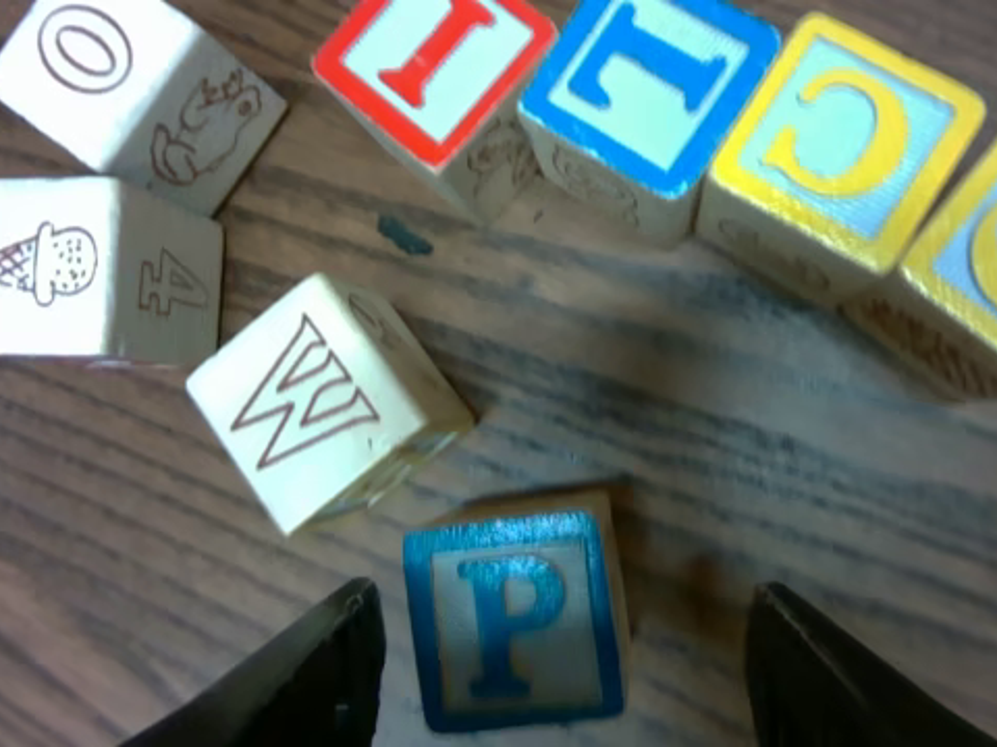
Which way the blue-bordered block near x=657, y=63 moves to reach the pale block near x=90, y=260, left or right in the image: left.
Vertical direction in the photo, the blue-bordered block near x=657, y=63 to the pale block near x=90, y=260: down.
